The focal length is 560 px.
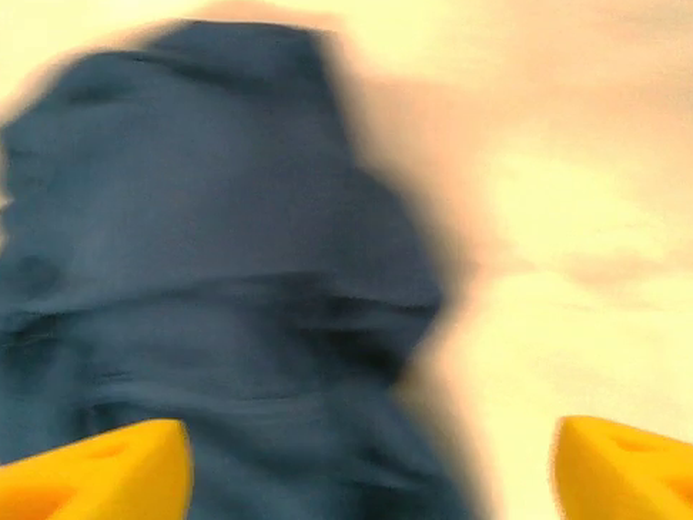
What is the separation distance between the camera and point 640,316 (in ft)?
0.588

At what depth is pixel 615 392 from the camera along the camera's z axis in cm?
18.2

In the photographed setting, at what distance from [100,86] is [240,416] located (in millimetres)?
149

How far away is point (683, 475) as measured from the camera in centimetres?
7.0

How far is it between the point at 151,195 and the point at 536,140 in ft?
0.474

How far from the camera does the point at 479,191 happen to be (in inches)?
7.93

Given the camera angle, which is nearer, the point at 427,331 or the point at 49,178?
the point at 427,331

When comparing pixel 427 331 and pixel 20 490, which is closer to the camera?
pixel 20 490

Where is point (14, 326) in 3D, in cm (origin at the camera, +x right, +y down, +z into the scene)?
(-14.8, 3.0, 25.3)

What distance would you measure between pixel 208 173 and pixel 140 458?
0.479 ft

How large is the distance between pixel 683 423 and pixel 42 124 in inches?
10.96

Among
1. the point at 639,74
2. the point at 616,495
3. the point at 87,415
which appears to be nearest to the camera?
the point at 616,495

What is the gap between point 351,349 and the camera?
20.8cm

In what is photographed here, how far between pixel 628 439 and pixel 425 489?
132 mm

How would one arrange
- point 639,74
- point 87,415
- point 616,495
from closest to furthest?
point 616,495 < point 639,74 < point 87,415

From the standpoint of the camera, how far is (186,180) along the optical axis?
21.2cm

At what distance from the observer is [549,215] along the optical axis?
0.628 ft

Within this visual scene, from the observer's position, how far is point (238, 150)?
212 mm

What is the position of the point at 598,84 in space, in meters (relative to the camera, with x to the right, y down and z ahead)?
(0.086, -0.060, 0.186)

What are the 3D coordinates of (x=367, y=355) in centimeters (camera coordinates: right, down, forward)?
(0.8, 3.5, 20.9)

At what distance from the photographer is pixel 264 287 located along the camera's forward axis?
203mm

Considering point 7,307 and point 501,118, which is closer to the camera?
point 501,118
